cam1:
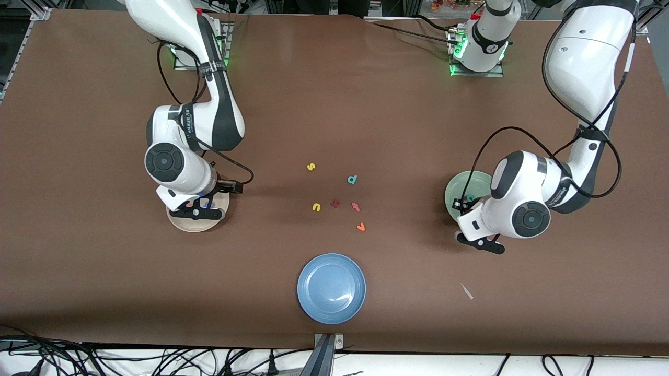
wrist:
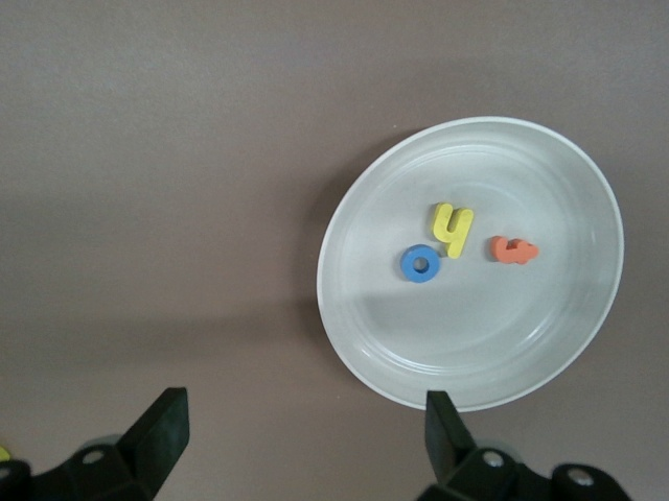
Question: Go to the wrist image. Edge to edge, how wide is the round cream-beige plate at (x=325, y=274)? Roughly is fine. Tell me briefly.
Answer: Something like 20 cm.

